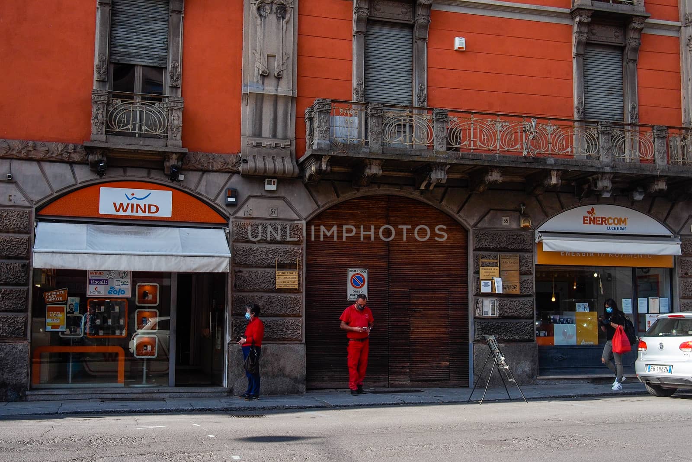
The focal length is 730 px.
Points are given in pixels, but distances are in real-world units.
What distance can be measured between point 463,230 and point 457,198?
70cm

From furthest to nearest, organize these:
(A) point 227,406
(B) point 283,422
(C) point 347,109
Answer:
1. (C) point 347,109
2. (A) point 227,406
3. (B) point 283,422

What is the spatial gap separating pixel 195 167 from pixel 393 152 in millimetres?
3746

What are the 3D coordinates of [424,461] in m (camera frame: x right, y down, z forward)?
(0.77, 2.28, 7.23)

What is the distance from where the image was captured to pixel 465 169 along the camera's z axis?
14641 millimetres

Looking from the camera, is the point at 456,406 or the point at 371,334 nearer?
the point at 456,406

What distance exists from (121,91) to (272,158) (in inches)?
121

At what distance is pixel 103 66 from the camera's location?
13469mm

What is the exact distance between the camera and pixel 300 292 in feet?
46.4

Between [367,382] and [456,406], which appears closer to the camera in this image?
[456,406]

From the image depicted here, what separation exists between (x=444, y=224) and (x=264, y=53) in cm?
510

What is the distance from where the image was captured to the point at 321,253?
14.6 m

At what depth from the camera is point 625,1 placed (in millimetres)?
16609

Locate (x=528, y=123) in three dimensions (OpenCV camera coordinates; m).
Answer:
(3.80, -2.24, 15.17)

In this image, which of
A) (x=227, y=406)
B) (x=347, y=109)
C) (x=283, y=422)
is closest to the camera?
(x=283, y=422)

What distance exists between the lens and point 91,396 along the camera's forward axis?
501 inches

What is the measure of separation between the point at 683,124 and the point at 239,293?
10891mm

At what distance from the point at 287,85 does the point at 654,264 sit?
9070 millimetres

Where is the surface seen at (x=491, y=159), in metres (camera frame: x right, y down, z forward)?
(2.83, -1.39, 14.16)

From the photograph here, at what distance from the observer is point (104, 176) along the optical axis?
13.3m

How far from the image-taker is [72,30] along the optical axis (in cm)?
1348

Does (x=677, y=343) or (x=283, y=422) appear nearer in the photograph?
(x=283, y=422)

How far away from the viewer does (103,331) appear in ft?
43.8
